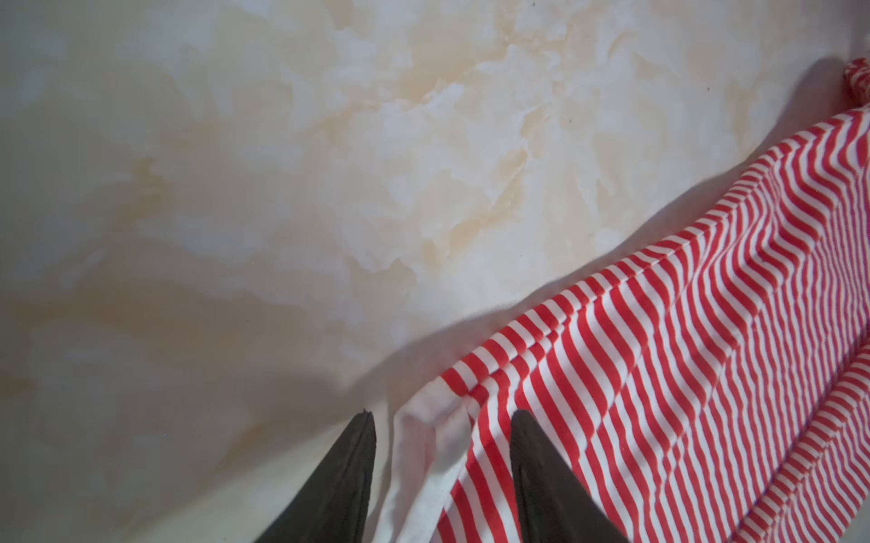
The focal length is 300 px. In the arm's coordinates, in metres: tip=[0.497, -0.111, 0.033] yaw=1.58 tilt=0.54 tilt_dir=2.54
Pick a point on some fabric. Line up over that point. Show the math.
Fabric: pixel (687, 372)
Spot straight below the gripper: (428, 419)
Error right in the picture ≈ 0.143 m
Error up in the picture ≈ -0.005 m, ignoring height (the point only appears above the landing spot because of the viewpoint)
Picture right, in the arm's axes = (cos(yaw), sin(yaw)) = (cos(1.58), sin(1.58)) = (-0.009, 1.000)
Picture up, in the arm's axes = (-sin(yaw), cos(yaw)) = (-1.000, -0.009)
Move = error right × picture right + error up × picture up = 0.143 × (-0.009, 1.000) + (-0.005) × (-1.000, -0.009) = (0.004, 0.143) m
Target = tip + move = (0.497, -0.111) + (0.004, 0.143) = (0.501, 0.032) m
Length of the move = √(0.004² + 0.143²) = 0.143 m
Lined up to begin with (within 0.02 m)? 0.143 ≥ 0.02, so no
